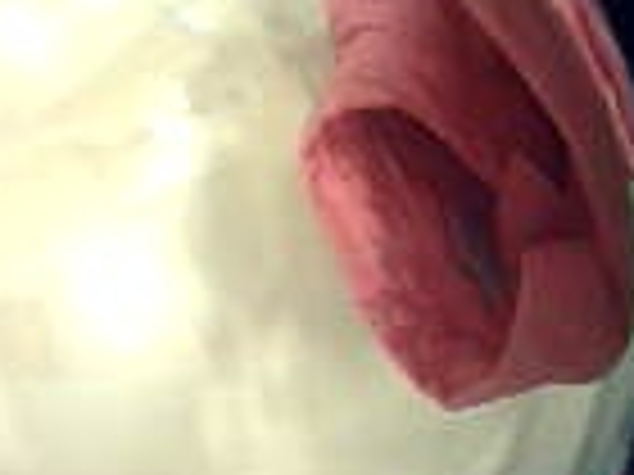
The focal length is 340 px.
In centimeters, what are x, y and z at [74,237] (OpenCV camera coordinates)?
(-10.0, -0.2, 12.2)

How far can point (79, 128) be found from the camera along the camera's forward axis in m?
0.118

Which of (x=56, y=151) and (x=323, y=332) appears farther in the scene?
(x=323, y=332)

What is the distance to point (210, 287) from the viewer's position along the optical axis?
14.2cm

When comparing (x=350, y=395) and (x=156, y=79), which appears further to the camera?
(x=350, y=395)

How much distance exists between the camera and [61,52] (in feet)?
0.367

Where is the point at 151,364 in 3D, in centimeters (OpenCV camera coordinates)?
(-6.9, 5.9, 14.0)

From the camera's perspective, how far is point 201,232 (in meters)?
0.138

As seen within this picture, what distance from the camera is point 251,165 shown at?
5.50 inches

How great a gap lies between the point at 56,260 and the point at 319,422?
5.91 inches

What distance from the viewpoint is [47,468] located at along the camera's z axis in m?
0.133

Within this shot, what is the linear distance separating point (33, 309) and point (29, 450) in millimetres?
101

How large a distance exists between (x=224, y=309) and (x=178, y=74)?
0.099m

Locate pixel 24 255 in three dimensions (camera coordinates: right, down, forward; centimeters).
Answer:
(-12.7, 0.6, 11.6)

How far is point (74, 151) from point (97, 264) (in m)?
0.053

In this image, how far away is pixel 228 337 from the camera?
5.81 inches

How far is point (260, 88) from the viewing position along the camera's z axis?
0.137 meters

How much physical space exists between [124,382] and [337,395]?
0.336ft

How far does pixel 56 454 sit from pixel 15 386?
5.1 cm

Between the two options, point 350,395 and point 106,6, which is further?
point 350,395

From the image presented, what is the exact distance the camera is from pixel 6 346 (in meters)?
0.117
